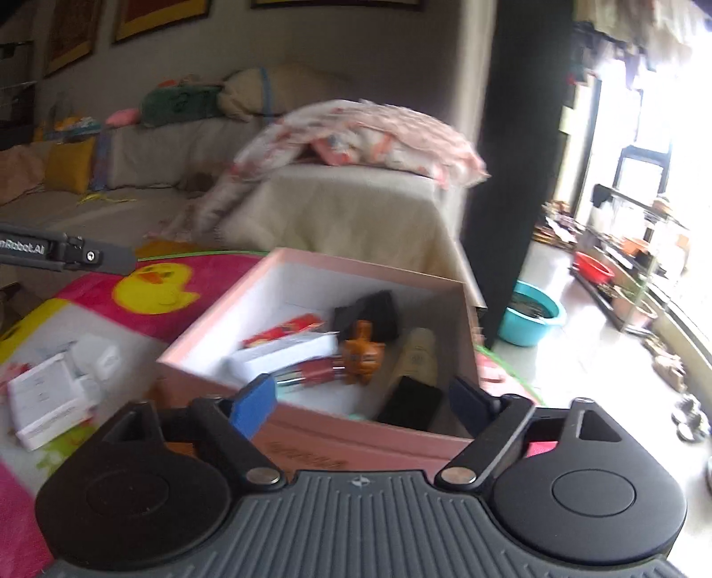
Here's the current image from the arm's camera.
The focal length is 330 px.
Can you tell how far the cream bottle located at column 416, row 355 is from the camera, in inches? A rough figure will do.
Approx. 11 inches
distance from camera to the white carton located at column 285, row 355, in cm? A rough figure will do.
Approx. 25 centimeters
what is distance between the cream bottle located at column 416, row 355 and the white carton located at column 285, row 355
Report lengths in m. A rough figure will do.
Approx. 0.11 meters
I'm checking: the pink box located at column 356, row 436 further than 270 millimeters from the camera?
No
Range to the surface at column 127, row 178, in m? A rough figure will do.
Approx. 1.08 meters
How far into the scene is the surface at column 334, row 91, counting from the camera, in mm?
Approx. 928 millimeters
